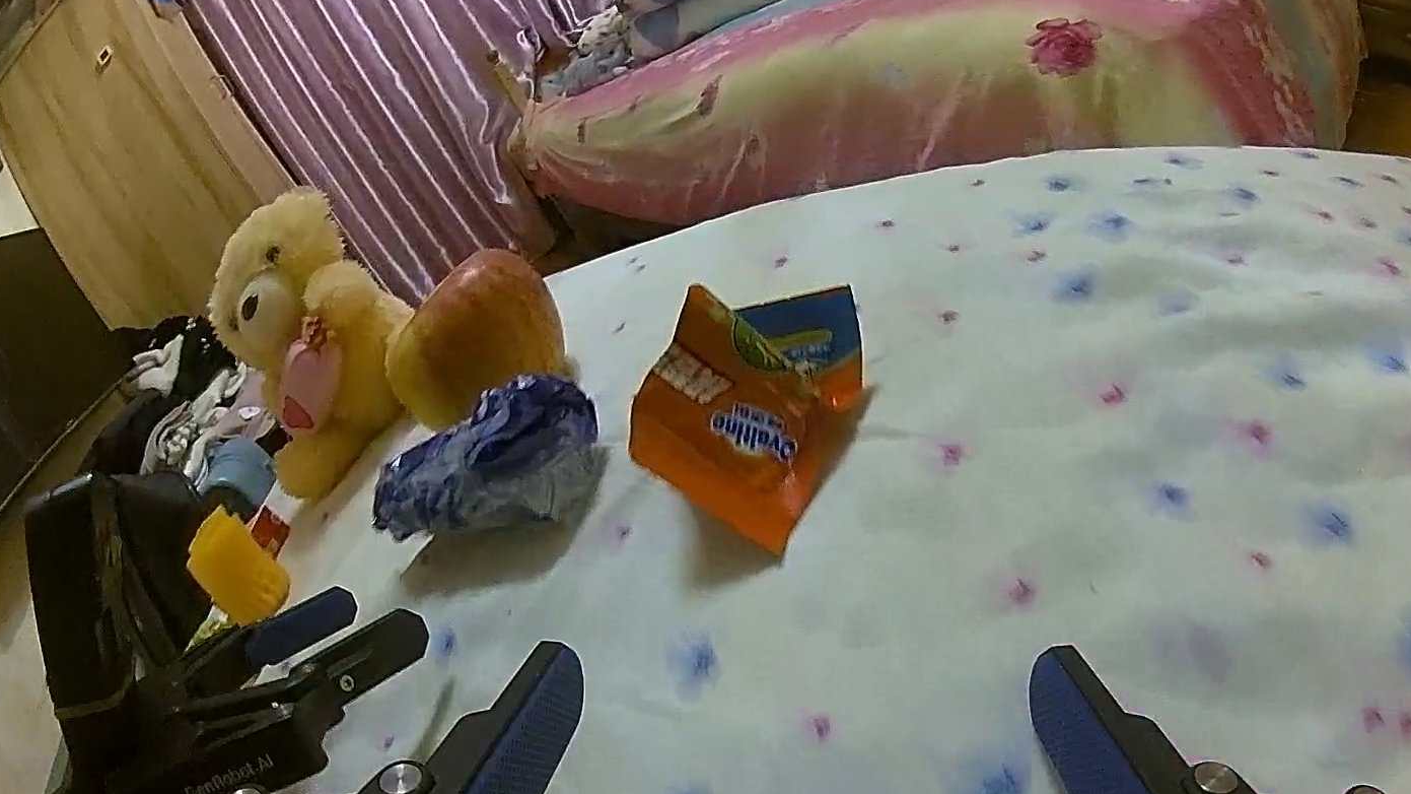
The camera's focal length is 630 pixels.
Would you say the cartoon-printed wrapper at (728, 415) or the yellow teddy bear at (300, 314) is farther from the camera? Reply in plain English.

Of the pair the cartoon-printed wrapper at (728, 415) and the yellow teddy bear at (300, 314), the one farther out is the yellow teddy bear.

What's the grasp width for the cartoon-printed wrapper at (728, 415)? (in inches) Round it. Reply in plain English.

The width of the cartoon-printed wrapper at (728, 415) is 2 in.

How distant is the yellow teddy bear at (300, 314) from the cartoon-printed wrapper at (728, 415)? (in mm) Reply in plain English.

The yellow teddy bear at (300, 314) lies at a distance from the cartoon-printed wrapper at (728, 415) of about 373 mm.

